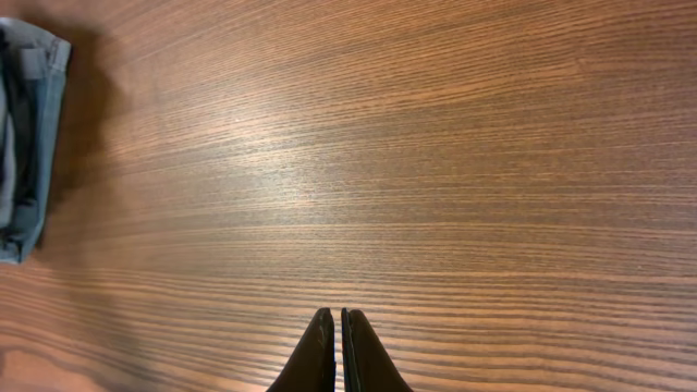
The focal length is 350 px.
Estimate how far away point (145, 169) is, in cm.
36.4
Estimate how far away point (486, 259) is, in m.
0.24
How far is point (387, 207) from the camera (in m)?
0.26
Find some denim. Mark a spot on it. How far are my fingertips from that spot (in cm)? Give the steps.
Where the fingertips would meet: at (344, 324), depth ~ 9.5 cm
Denim: at (37, 52), depth ~ 39.2 cm
Ahead = object depth - fingertip depth = 39.2 - 9.5 = 29.7 cm
Right of the fingertips ~ -34.4 cm
Down from the fingertips ~ -19.4 cm
Distance = sqrt(ahead**2 + right**2 + down**2) = sqrt(29.7**2 + (-34.4)**2 + (-19.4)**2) = 49.4 cm
